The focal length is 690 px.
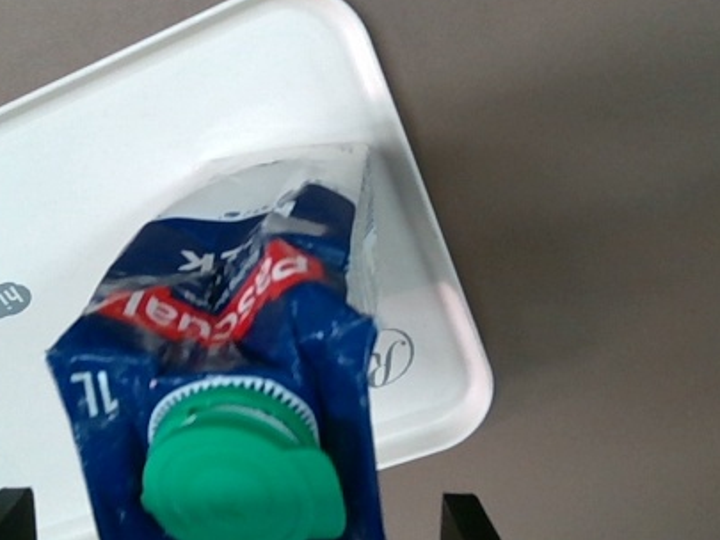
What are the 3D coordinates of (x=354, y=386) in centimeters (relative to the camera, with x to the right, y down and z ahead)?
(-0.1, 2.0, 11.8)

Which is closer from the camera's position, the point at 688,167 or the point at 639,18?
the point at 639,18

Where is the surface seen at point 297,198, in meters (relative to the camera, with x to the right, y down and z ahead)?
(-0.016, -0.018, 0.175)

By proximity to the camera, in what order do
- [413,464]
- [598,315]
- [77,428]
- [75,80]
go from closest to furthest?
[77,428], [75,80], [598,315], [413,464]

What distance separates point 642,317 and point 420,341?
99mm

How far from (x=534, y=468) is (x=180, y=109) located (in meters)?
0.238

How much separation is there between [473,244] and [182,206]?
152 millimetres

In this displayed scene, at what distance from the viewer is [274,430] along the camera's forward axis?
0.109 meters

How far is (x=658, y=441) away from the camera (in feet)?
1.124

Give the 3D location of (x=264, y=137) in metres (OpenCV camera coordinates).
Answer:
(-0.041, -0.056, 0.286)

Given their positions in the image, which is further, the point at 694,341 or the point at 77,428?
the point at 694,341

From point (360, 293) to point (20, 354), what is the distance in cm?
24.5

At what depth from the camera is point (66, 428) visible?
1.087 ft

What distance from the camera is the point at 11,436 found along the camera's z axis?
332mm

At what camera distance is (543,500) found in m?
0.353

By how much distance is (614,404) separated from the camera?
0.336 m

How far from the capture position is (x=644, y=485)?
35.1 cm

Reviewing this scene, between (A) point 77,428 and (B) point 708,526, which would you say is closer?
(A) point 77,428

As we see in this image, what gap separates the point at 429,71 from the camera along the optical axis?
0.931 feet

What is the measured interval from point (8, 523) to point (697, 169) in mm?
285

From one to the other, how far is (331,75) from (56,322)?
17.1cm

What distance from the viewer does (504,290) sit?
1.037ft

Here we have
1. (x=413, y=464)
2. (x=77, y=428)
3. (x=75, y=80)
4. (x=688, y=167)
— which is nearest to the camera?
(x=77, y=428)
